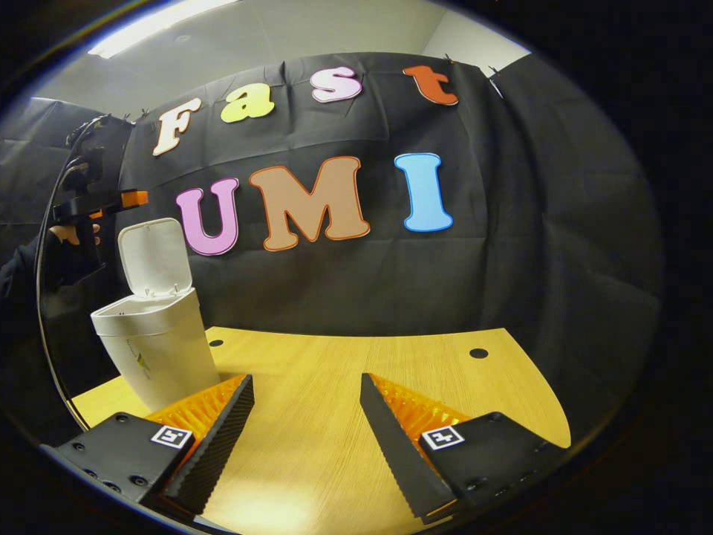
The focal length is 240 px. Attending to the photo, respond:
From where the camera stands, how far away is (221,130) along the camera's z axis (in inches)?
26.82

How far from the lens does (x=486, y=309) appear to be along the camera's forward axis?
0.717 m

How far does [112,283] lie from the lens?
26.93 inches

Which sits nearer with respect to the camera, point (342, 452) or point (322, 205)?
point (342, 452)

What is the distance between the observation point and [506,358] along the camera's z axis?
0.481m

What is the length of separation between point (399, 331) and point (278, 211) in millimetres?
572

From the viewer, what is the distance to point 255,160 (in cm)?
69.5

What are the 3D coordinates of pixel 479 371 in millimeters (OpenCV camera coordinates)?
(288, 245, 449)

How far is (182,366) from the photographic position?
300mm

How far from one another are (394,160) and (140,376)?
85.5cm

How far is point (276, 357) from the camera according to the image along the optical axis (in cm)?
55.9

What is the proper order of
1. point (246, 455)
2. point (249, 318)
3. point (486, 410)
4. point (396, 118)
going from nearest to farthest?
point (246, 455), point (486, 410), point (396, 118), point (249, 318)

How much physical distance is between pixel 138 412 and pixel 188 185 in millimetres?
865

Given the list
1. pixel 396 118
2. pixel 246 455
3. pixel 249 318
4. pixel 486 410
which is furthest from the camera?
pixel 249 318

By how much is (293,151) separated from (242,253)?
41.8cm

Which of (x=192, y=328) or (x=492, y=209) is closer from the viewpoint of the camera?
(x=192, y=328)

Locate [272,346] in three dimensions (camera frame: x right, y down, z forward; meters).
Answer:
(-0.231, 0.251, 0.624)

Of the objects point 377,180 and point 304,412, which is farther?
point 377,180

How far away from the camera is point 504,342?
0.561 metres

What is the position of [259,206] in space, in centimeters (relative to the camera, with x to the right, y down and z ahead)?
(-29.8, -23.0, 71.8)

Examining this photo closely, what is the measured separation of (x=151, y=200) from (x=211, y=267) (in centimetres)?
47.8

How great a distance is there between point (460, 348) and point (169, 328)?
64.5cm

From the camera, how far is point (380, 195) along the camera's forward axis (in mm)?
691
